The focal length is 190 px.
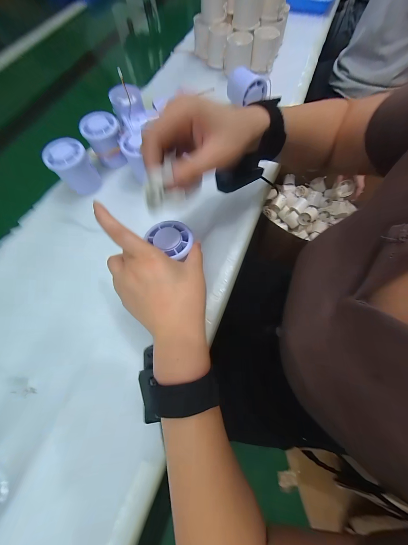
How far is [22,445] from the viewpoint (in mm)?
197

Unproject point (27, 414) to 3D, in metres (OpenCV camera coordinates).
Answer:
(-0.190, 0.153, 0.206)

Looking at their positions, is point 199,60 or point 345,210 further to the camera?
point 345,210

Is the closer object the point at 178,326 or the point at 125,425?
the point at 178,326

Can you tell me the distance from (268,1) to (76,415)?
0.760 m

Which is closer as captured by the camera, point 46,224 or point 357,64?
point 46,224

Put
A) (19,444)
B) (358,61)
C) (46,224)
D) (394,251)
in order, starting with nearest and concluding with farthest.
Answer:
(394,251)
(19,444)
(46,224)
(358,61)

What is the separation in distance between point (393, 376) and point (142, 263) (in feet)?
0.613

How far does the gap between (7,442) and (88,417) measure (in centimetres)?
7.9

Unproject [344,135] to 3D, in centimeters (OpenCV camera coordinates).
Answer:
(17.5, -17.0, 23.8)

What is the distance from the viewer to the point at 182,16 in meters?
0.843

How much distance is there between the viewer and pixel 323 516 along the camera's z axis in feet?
2.200

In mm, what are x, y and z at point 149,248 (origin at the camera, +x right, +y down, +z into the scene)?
(-46, -21, 164)

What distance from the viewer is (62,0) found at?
645mm

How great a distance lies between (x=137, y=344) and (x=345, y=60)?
1044 millimetres

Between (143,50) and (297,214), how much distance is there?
1.123 metres

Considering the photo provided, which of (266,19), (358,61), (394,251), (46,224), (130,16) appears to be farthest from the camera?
(130,16)

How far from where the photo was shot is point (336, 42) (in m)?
1.011

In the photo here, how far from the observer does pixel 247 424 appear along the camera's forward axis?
1.208 feet

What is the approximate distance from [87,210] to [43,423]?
27.3 cm

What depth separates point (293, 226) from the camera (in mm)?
784

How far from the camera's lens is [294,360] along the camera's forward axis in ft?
0.596

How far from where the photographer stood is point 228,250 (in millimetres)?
282
